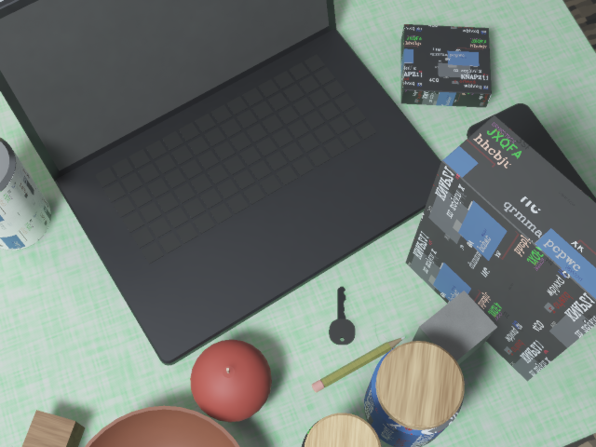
Prompt: How far are the jar located at (413, 394) and the point at (163, 423) from each other, in metres?
Response: Looks like 0.219 m.

Prompt: How far apart are the point at (237, 305) and the point at (308, 203) in real space, point to point, in metres?
Response: 0.124 m or so.

Prompt: Can you tell how much farther the camera is from the box located at (445, 66) than from the jar located at (413, 394), in metres?
Response: Looks like 0.206 m.

